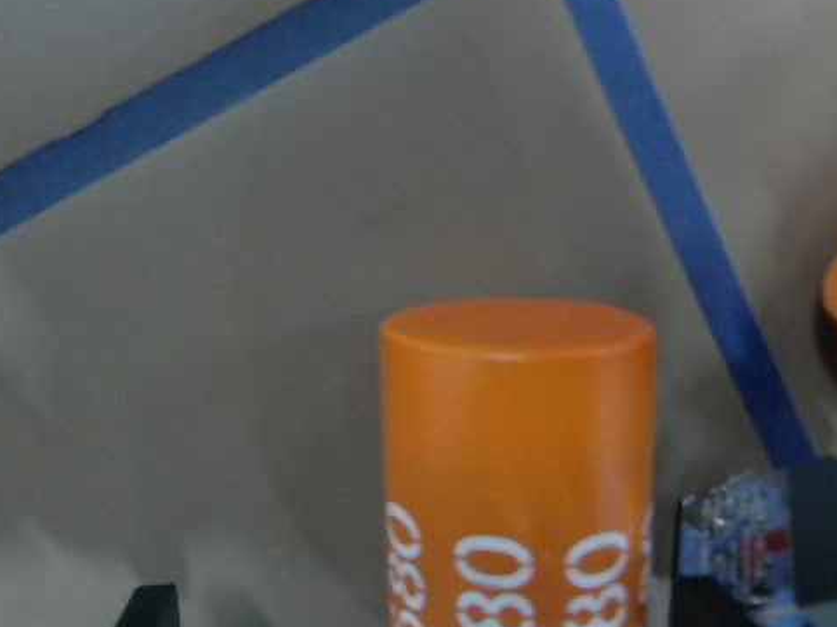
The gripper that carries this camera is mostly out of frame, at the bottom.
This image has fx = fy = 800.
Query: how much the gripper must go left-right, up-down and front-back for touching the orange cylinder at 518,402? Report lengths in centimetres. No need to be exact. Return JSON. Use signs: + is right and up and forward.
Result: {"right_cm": 1, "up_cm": 5, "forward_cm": -4}
